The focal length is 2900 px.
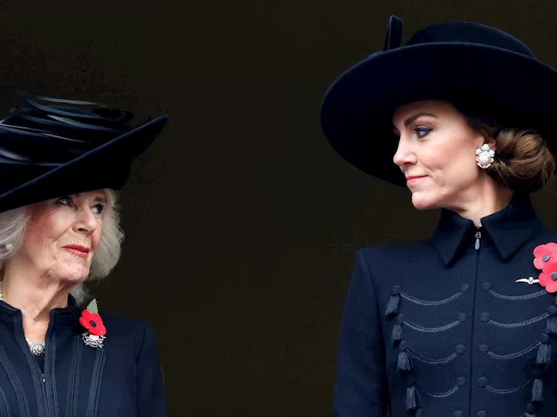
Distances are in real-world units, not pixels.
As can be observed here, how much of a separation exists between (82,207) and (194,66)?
9.27 m

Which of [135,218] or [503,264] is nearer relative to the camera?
[503,264]

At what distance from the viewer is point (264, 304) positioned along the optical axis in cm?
1802

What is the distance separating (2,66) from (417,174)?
29.5 ft

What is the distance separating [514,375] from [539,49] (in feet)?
30.9

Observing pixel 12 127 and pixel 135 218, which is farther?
pixel 135 218

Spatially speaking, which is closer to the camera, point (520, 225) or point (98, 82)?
point (520, 225)

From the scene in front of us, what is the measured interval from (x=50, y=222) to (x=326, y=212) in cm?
932

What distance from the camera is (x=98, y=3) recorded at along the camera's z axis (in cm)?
1749

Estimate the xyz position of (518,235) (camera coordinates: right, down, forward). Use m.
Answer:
(0.68, 0.08, 8.27)

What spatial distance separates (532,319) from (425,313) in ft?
1.23

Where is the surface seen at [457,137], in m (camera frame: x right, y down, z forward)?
(0.51, -0.20, 8.22)

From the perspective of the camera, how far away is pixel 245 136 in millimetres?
17968

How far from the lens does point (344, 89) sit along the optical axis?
8.64 meters

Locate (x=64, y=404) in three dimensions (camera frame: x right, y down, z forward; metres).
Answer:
(-0.62, 0.57, 8.34)

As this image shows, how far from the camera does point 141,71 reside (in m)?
17.6

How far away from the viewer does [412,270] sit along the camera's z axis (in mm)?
8466

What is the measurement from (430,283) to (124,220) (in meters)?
9.55

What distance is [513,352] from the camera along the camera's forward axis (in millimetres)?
7945

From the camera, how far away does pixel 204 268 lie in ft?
59.2

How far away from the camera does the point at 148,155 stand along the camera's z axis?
18.1 m
